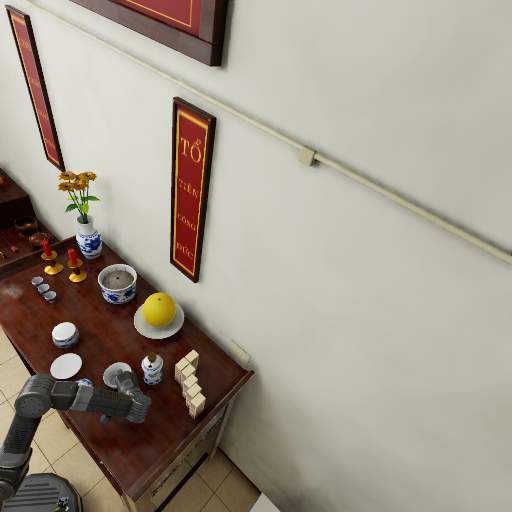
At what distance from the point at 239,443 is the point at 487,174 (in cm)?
198.5

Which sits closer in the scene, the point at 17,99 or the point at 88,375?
the point at 88,375

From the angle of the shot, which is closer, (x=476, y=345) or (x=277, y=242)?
(x=476, y=345)

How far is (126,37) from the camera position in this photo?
1.00m

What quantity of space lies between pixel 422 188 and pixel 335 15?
0.38 metres

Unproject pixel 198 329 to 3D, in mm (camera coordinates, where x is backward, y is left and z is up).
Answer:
(-1547, 281, -359)

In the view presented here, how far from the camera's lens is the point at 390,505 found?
48.51 inches

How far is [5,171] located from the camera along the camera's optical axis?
2.58 meters

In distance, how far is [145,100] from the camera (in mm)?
1080

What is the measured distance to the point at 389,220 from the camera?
2.383 feet

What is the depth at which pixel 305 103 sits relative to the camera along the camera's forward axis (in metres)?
0.73

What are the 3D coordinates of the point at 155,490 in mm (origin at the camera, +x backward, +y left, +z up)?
(-1416, 449, -1048)

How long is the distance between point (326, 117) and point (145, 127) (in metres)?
0.72

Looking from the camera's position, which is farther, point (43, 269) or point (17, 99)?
point (17, 99)

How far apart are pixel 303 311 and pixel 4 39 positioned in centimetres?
191.8

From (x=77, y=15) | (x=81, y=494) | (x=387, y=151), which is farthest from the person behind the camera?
(x=81, y=494)

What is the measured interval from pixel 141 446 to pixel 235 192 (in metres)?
0.97

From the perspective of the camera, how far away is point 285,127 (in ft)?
2.59

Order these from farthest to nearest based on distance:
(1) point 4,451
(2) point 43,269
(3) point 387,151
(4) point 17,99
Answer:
1. (4) point 17,99
2. (2) point 43,269
3. (1) point 4,451
4. (3) point 387,151

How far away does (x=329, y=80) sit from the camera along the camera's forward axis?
67.3 cm

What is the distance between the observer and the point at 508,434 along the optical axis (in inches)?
30.59

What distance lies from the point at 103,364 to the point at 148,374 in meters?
0.23

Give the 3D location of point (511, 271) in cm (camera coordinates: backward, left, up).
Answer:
(-61.7, -49.8, -3.0)
